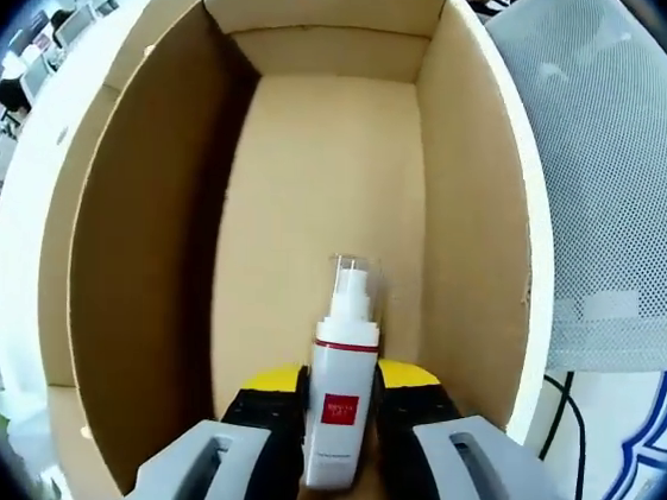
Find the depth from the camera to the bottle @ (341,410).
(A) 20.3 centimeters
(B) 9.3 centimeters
B
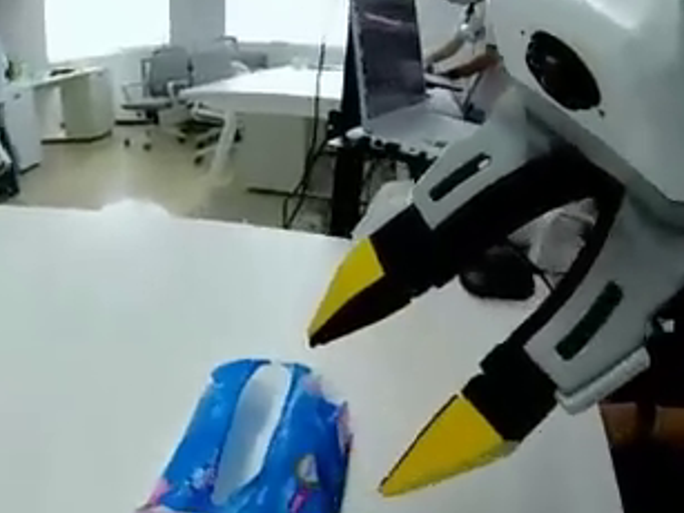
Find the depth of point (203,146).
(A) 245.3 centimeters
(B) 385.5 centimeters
B
